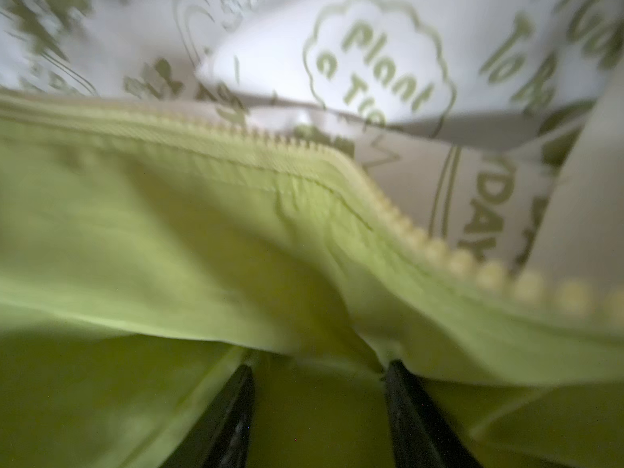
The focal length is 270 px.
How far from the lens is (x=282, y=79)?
8.6cm

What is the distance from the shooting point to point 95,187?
7.1 centimetres

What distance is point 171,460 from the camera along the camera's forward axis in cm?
6.3

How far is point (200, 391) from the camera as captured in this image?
0.349ft

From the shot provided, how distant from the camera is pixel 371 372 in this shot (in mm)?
98

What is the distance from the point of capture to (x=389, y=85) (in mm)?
77

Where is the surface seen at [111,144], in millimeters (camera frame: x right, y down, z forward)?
(-51, -21, 69)

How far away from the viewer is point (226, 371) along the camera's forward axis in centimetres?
10.7

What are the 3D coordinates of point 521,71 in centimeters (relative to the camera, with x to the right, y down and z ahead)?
(5.6, -4.1, 6.9)

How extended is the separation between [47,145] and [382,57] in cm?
9.1

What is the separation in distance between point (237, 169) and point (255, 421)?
8.1cm

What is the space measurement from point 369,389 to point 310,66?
104 mm

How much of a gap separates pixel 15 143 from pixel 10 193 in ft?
0.038

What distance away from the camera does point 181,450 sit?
0.065 meters

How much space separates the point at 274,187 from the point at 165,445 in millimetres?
99

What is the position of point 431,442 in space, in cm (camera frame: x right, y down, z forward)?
(2.7, 4.4, 6.0)

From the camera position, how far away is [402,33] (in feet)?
0.237
